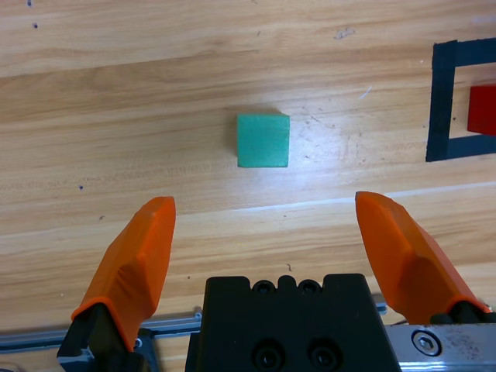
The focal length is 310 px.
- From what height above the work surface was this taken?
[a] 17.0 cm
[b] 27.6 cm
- b
